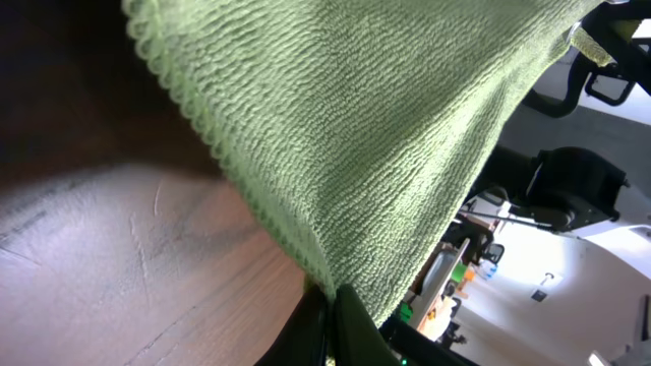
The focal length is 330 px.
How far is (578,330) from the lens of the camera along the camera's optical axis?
3.114 metres

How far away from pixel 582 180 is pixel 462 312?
3805mm

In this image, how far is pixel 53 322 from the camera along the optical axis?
0.294ft

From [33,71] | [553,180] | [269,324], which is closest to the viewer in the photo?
[33,71]

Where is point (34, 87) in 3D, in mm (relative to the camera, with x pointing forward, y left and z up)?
(65, 58, 19)

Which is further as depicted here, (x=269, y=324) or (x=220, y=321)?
(x=269, y=324)

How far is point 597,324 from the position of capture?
3040mm

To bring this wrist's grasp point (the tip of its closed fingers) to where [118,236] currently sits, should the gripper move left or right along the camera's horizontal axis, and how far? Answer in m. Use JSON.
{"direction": "left", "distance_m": 0.059}

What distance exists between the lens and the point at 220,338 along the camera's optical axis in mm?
165

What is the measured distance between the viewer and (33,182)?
0.072 metres

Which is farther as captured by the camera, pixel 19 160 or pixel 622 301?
pixel 622 301

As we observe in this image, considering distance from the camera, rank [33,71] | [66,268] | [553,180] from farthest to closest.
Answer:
[553,180] > [66,268] > [33,71]

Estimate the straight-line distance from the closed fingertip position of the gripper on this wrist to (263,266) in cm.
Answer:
8.1

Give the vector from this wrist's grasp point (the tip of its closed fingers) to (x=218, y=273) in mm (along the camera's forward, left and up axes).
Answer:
(46, 46, -5)

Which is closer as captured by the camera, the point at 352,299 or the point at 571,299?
the point at 352,299

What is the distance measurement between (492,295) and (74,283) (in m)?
4.062

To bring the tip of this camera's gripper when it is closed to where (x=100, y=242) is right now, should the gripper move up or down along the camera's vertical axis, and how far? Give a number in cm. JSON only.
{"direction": "up", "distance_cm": 1.7}

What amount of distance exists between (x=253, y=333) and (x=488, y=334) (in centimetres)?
403.9

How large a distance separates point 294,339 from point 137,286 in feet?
0.238

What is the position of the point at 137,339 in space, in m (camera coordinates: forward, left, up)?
(0.119, 0.069, -0.056)

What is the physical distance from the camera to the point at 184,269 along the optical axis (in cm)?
12.3

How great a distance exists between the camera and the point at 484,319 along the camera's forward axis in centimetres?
353.2

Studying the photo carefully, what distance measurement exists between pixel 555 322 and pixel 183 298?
4.063 meters

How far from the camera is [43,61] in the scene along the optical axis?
6.4cm

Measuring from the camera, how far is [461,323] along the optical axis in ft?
11.957

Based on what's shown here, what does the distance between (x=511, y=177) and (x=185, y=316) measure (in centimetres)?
38.3

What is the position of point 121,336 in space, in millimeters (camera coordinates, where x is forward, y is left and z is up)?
(112, 70, -52)
